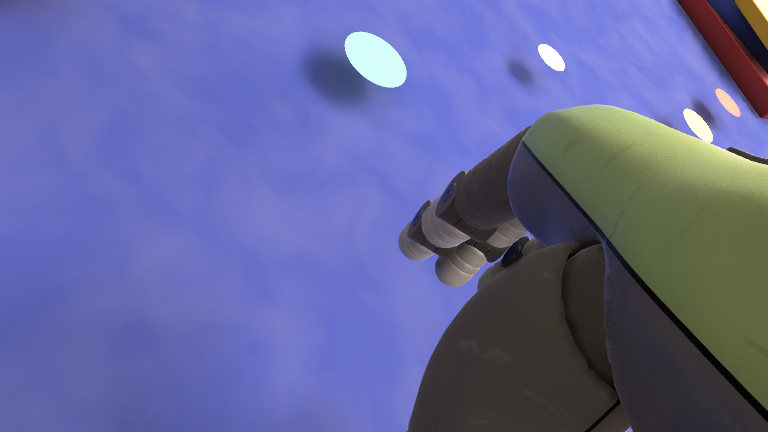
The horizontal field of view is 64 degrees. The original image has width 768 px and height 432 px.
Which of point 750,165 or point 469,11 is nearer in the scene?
point 750,165

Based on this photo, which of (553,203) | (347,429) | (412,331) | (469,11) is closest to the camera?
(553,203)

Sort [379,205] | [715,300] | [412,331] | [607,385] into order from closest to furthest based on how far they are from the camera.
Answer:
1. [715,300]
2. [607,385]
3. [412,331]
4. [379,205]

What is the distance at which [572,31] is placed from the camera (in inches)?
23.62

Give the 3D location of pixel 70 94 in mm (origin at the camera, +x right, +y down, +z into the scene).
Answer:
(-141, -54, 277)

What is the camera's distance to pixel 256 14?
37.0 centimetres

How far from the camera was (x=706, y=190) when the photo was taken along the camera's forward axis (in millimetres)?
75

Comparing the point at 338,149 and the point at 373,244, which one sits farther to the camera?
the point at 338,149

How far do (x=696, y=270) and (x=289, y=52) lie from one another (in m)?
0.331

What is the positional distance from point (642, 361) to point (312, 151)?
11.05 inches

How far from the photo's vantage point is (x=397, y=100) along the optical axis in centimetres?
40.0

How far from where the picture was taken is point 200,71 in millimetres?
324

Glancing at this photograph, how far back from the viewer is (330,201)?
1.068 ft

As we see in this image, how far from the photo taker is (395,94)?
40.2 centimetres

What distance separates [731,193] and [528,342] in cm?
3.3

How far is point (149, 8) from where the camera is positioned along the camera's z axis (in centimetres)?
32.8

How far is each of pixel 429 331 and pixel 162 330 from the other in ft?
0.435

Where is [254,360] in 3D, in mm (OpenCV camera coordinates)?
(-54, 60, 259)

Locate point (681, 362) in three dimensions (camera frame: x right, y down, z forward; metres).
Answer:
(0.031, 0.015, 0.064)

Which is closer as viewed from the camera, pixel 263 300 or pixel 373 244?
pixel 263 300

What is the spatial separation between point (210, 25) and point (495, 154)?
0.243 m

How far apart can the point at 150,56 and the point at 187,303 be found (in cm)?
13.4

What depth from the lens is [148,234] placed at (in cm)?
26.2
